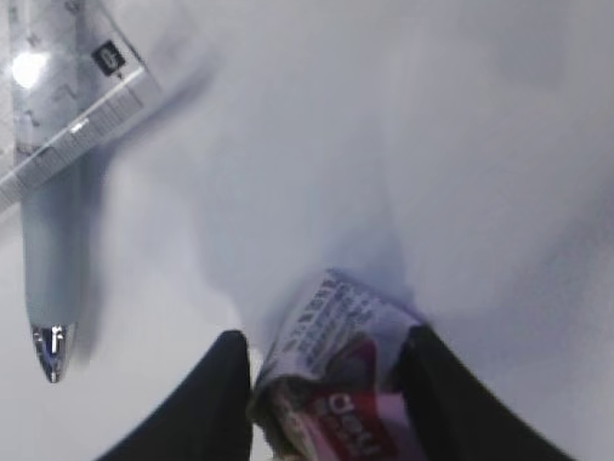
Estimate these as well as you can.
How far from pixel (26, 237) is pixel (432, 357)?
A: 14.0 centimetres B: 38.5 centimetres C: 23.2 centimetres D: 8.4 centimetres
D
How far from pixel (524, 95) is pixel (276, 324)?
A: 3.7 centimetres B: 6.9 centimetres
B
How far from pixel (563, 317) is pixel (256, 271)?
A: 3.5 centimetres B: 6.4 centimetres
B
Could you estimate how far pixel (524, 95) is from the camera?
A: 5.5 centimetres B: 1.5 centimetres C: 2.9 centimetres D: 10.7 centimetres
D
